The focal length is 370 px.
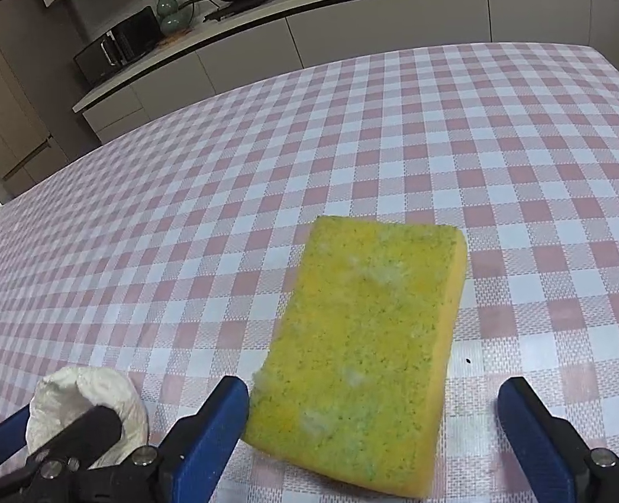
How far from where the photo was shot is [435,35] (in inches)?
45.84

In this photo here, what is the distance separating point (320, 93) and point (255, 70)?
4.417 feet

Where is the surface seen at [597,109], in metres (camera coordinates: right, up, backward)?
(0.199, 0.111, -0.187)

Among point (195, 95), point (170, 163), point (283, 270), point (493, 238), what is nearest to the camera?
point (493, 238)

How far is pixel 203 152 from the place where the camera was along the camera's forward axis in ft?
0.998

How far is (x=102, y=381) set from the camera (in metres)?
0.150

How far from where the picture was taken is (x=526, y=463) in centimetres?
7.4

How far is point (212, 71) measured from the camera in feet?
4.869

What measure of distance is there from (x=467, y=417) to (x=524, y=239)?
0.086 metres

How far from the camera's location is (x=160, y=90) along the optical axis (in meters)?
1.602

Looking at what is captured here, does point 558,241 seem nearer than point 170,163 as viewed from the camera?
Yes

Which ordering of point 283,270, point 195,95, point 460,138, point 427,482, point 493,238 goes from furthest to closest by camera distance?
1. point 195,95
2. point 460,138
3. point 283,270
4. point 493,238
5. point 427,482

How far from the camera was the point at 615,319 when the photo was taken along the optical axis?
0.343ft

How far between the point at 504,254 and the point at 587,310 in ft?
0.148

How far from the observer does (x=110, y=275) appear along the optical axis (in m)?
0.239

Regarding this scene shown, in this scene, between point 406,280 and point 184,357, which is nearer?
point 406,280

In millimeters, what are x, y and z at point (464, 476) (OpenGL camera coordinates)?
(48, -74, -95)

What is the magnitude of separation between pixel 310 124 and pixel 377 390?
219 mm

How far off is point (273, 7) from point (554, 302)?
4.940 feet

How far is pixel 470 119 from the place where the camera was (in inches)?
8.43

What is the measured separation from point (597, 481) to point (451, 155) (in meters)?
0.184

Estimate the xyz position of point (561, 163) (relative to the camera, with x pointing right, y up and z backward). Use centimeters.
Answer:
(13.8, 5.4, -16.5)

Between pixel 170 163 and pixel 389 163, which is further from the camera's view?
pixel 170 163
